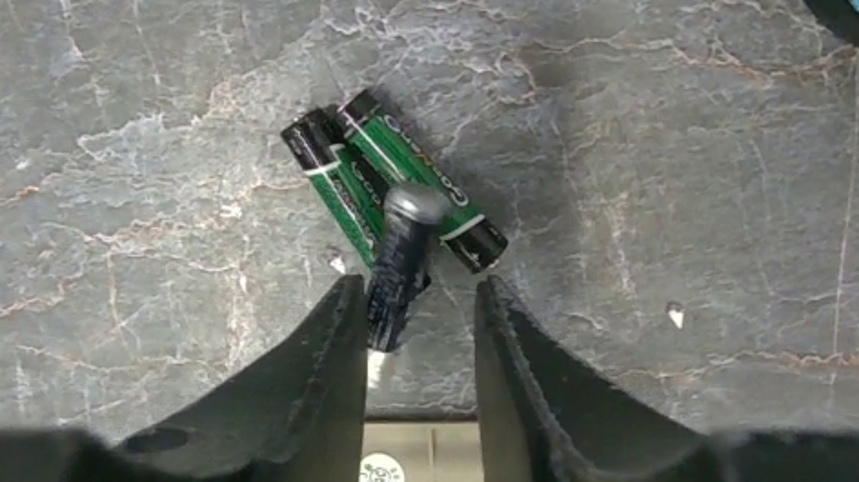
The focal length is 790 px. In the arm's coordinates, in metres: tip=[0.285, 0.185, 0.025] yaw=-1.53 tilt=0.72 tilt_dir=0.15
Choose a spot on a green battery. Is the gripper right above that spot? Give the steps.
Green battery: pixel (474, 237)
Where the gripper would land: (423, 283)
Error right in the picture ≈ 0.010 m
Error up in the picture ≈ 0.009 m
Picture right, in the arm's axes = (cos(yaw), sin(yaw)) = (cos(-1.53), sin(-1.53)) = (0.041, -0.999)
Picture up, in the arm's axes = (-sin(yaw), cos(yaw)) = (0.999, 0.041)
Move = error right × picture right + error up × picture up = 0.010 × (0.041, -0.999) + 0.009 × (0.999, 0.041) = (0.009, -0.010) m
New position = tip + move = (0.285, 0.185) + (0.009, -0.010) = (0.294, 0.175) m
Distance to move = √(0.009² + (-0.010)²) = 0.013 m
Lined up (within 0.02 m)? 0.013 < 0.02, so yes
